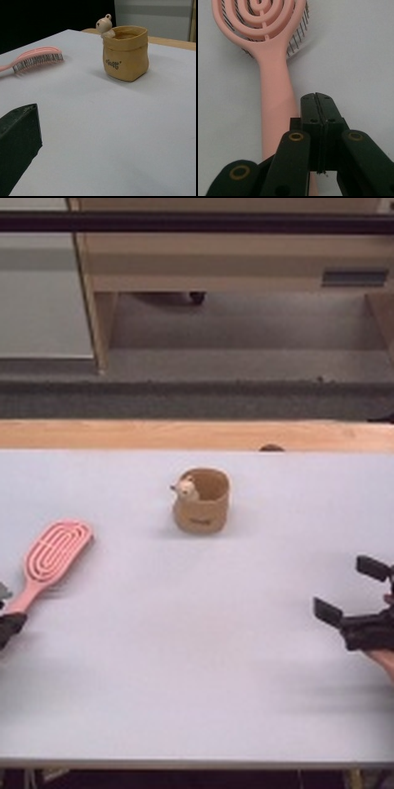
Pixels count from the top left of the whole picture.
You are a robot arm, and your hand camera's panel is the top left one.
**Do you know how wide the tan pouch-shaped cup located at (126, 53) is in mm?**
approx. 76 mm

